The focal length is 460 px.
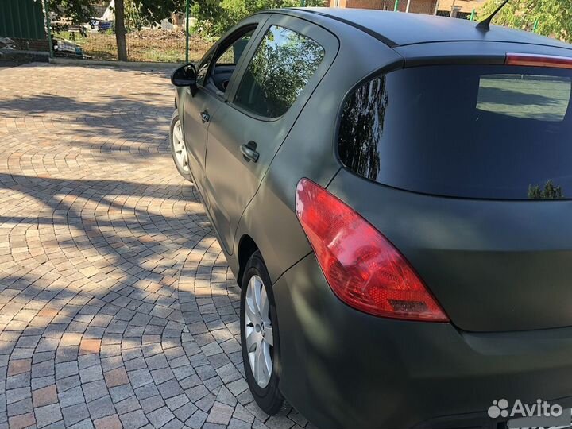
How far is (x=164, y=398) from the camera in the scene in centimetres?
246

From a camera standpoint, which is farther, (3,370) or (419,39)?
(3,370)

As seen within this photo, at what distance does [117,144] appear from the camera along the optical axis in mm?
6609

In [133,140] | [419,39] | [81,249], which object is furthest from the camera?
[133,140]

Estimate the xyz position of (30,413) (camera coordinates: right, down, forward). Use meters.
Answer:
(-1.28, 1.00, 2.33)

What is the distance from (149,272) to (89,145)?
363 centimetres

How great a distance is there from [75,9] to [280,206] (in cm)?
1460

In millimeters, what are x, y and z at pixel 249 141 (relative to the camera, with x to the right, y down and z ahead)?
(-203, -407, 2596)

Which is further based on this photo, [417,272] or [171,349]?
[171,349]

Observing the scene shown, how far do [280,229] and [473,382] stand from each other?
934 millimetres

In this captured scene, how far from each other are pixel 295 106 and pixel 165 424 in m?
1.71

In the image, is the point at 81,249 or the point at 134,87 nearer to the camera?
the point at 81,249

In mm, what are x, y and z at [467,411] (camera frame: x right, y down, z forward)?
(627, 680, 1601)

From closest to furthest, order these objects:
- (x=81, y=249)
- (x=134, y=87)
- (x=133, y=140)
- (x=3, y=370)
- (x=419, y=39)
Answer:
(x=419, y=39) < (x=3, y=370) < (x=81, y=249) < (x=133, y=140) < (x=134, y=87)

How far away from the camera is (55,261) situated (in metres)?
3.68

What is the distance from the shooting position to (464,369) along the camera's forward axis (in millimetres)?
1542

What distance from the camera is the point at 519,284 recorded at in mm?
1569

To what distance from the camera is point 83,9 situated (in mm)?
13961

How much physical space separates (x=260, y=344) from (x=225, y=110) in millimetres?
1632

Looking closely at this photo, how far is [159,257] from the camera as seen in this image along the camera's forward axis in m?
3.83

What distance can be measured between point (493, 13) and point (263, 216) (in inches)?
63.5

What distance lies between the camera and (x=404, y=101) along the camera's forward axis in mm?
1779

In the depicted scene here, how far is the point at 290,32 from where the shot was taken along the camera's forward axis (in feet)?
9.11
